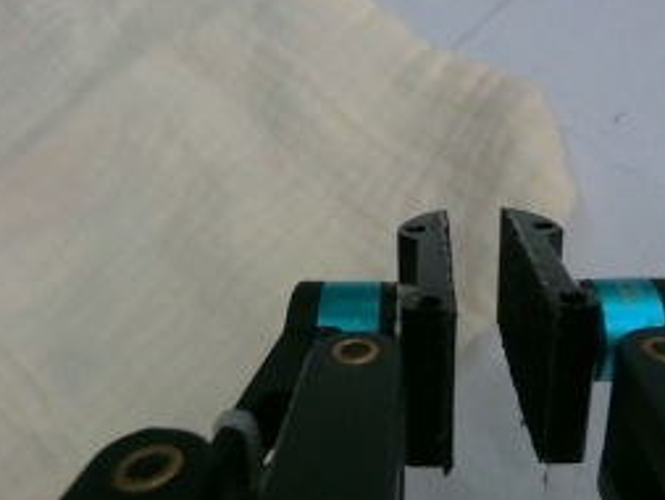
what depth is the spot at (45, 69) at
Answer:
About 211 mm.
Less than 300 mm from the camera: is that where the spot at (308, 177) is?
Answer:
Yes.
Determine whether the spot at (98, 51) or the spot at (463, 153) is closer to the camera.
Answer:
The spot at (463, 153).
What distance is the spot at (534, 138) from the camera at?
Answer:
About 156 mm.
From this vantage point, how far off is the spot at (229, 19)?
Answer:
About 202 mm.
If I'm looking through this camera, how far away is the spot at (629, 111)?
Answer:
About 153 mm.
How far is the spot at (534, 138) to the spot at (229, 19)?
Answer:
About 114 mm.
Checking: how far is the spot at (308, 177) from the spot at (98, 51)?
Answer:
About 97 mm.
